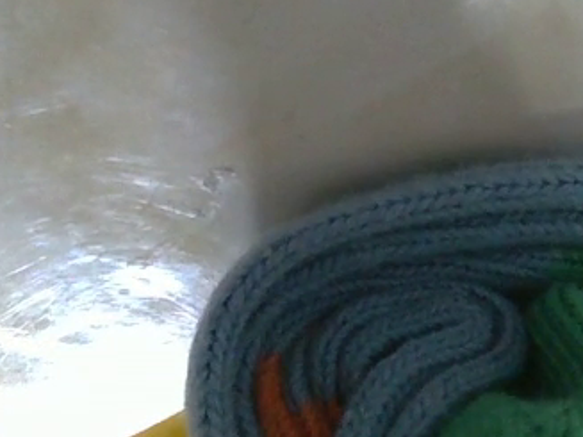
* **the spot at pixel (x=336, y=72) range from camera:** 0.060 m.
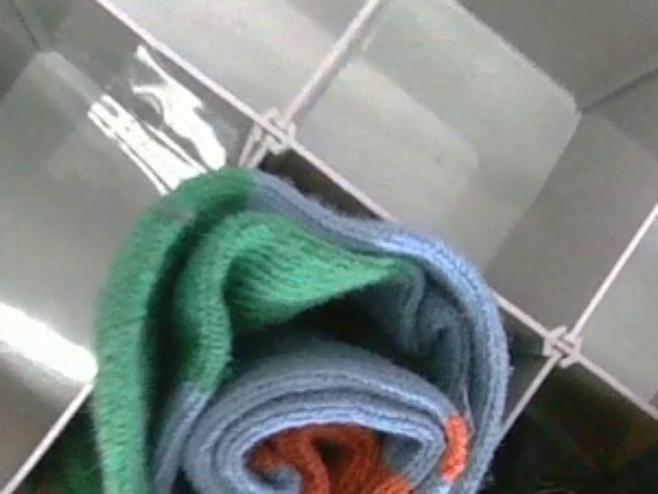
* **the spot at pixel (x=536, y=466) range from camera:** 0.156 m.
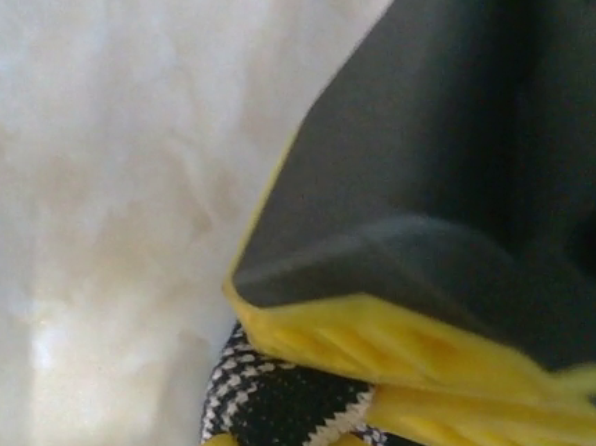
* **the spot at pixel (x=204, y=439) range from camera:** 0.094 m.
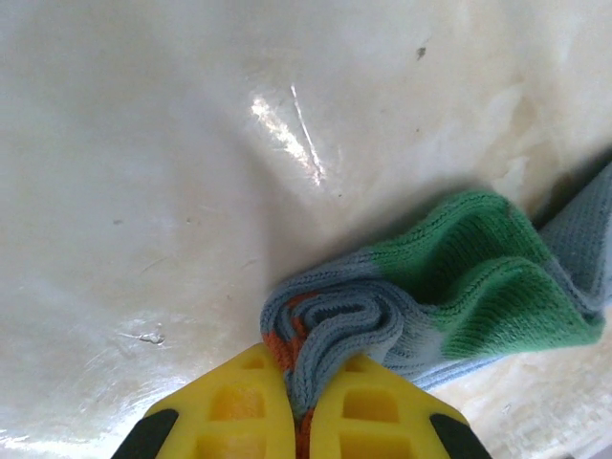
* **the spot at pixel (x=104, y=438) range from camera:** 0.104 m.
